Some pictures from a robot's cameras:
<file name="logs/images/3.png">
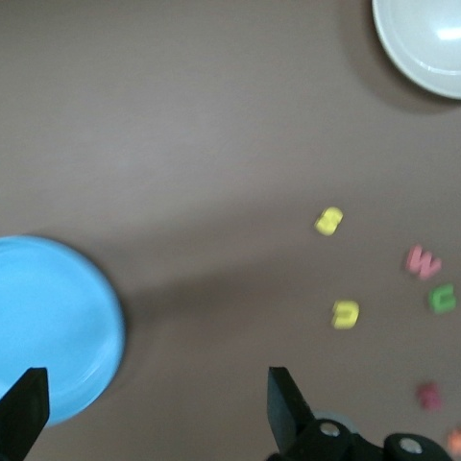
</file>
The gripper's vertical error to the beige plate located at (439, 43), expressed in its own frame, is 23 cm up.
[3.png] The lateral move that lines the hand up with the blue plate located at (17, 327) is 16 cm left.
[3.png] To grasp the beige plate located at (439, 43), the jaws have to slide right.
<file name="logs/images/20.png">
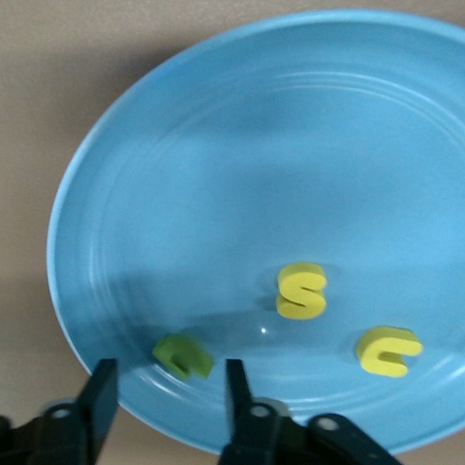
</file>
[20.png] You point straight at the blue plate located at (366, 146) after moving 7 cm right and 10 cm up.
